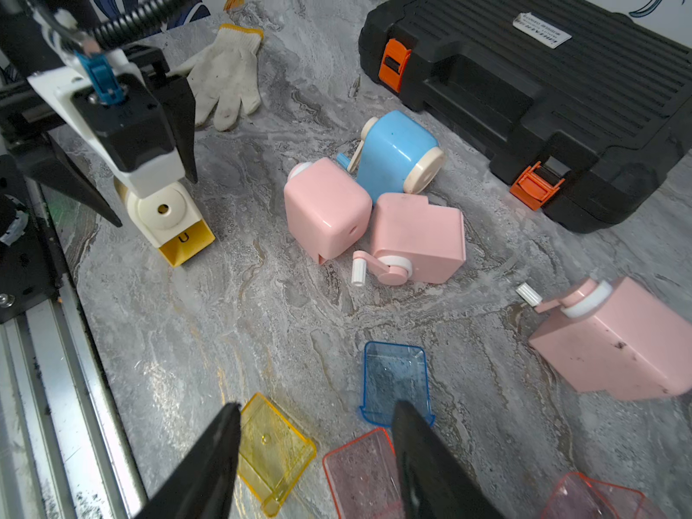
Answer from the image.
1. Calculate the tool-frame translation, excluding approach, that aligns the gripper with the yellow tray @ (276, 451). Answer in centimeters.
Left 3.5 cm / down 14.2 cm.
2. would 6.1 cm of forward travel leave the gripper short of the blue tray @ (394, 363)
Yes.
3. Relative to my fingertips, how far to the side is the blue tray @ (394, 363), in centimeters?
Right 6.4 cm.
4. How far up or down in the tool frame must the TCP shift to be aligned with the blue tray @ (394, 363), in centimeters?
Down 10.8 cm.
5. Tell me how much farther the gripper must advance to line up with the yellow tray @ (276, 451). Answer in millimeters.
Approx. 76 mm.
